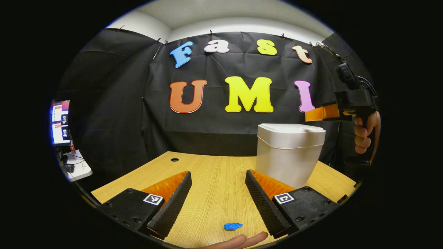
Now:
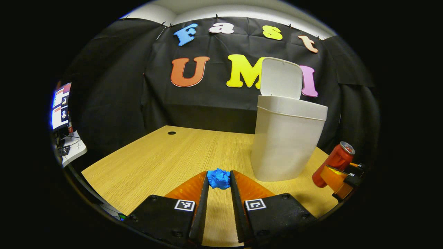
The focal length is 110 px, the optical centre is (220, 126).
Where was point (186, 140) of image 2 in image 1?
[189, 167]
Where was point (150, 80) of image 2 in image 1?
[149, 104]
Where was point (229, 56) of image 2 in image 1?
[226, 79]
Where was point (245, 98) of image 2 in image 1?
[245, 122]
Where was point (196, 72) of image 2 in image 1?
[195, 97]
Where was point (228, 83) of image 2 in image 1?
[227, 108]
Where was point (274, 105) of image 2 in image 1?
[273, 139]
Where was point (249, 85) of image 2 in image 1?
[247, 108]
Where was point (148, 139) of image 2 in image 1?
[152, 166]
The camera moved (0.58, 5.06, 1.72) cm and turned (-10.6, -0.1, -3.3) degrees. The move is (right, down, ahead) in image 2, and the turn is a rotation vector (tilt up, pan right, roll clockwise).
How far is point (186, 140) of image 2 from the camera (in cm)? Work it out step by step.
Same point in image 1: (189, 167)
Lens distortion: too large to triangulate
Estimated depth ≈ 51.8 cm
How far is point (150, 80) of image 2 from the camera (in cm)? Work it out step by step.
Same point in image 1: (149, 104)
Lens distortion: too large to triangulate
Estimated depth ≈ 65.2 cm
